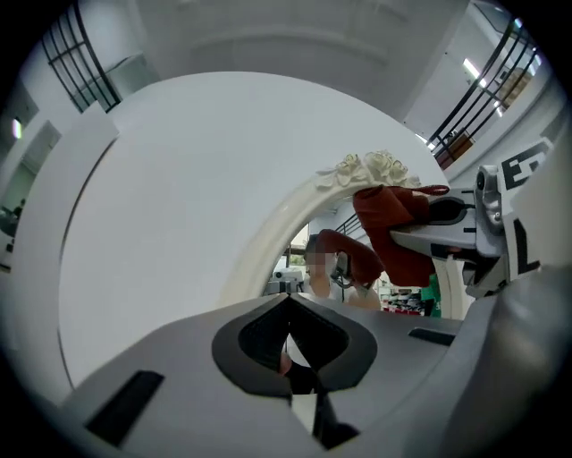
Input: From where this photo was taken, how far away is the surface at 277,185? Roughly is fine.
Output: 21 centimetres
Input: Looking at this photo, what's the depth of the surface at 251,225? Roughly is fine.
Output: 18 centimetres
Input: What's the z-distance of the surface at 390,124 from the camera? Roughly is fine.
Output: 41 centimetres
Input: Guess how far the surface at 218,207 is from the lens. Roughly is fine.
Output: 19 centimetres
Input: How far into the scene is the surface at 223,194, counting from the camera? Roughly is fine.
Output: 20 centimetres
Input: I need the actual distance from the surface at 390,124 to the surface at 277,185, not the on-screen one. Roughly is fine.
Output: 62 centimetres
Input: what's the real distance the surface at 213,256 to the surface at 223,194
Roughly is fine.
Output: 10 centimetres
